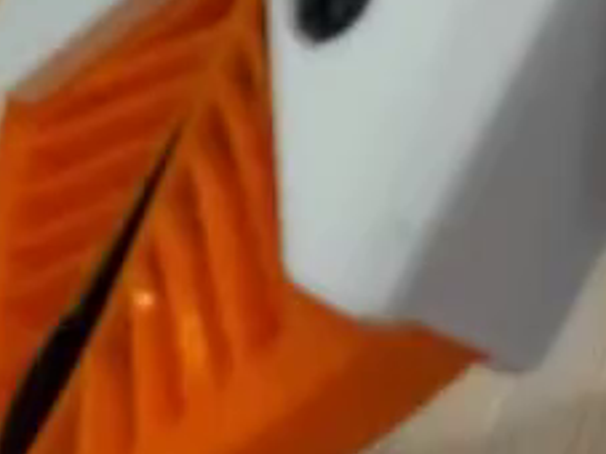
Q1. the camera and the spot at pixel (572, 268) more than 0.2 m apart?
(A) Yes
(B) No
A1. B

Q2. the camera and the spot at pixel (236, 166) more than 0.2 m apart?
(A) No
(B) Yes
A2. A

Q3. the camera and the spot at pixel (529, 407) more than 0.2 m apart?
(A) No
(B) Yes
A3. B

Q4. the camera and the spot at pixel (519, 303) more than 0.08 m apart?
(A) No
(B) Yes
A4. B

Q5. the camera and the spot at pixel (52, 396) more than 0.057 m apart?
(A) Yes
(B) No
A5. A

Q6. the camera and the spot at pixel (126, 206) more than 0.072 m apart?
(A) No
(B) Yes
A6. B

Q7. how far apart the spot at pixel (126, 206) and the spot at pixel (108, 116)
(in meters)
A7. 0.017 m.

